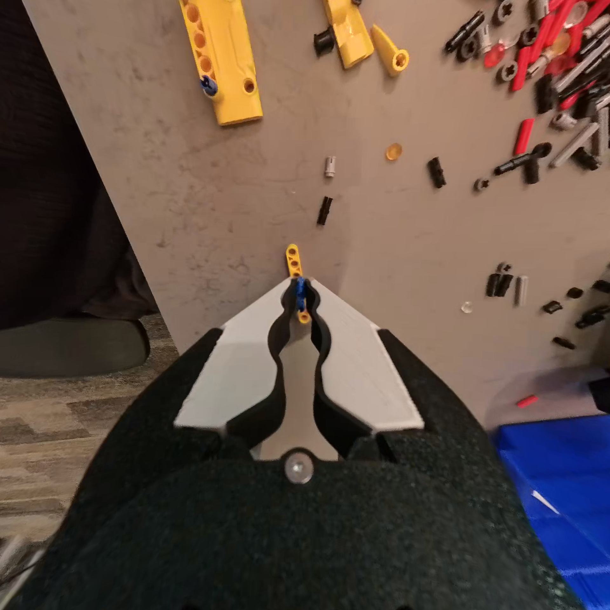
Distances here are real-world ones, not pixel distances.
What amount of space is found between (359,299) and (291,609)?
0.527ft

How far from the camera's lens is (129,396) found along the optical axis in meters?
1.215

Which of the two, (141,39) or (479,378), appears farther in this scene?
(479,378)

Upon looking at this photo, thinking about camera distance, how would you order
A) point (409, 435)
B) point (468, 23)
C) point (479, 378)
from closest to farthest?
point (409, 435) → point (468, 23) → point (479, 378)

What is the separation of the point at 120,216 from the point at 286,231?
10.1 centimetres

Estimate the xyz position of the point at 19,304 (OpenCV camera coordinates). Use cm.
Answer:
(-23.2, 0.0, 20.8)

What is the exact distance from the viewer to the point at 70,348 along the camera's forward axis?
301 millimetres

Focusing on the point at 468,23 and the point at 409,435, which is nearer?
the point at 409,435

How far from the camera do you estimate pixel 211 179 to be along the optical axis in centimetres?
14.8

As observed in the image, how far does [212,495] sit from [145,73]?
17.9 centimetres

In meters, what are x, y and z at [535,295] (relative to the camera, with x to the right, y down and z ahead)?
(0.166, -0.007, 0.185)

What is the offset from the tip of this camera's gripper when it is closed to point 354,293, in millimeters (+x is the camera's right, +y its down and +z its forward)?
(35, 6, 30)

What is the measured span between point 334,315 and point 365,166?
96 millimetres

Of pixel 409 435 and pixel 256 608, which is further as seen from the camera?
pixel 409 435

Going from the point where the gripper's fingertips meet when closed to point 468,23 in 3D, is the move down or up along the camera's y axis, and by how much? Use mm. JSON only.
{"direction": "up", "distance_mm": 113}

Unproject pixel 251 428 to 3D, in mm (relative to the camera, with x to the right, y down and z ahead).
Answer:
(-14, 32, 67)

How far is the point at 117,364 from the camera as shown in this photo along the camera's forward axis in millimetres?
315

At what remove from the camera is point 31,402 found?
1230mm

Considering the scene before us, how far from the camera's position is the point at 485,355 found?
8.23 inches

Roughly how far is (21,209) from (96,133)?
0.262 feet

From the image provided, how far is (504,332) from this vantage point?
0.653 ft

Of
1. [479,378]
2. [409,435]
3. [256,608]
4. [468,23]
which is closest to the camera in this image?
[256,608]

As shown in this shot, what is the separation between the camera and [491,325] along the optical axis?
19.6cm

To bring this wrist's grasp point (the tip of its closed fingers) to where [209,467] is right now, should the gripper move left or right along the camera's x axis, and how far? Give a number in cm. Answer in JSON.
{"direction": "left", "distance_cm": 1.9}

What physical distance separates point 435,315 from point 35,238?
0.948ft

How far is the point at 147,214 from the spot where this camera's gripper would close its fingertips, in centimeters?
10.4

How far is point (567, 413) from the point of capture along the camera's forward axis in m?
0.241
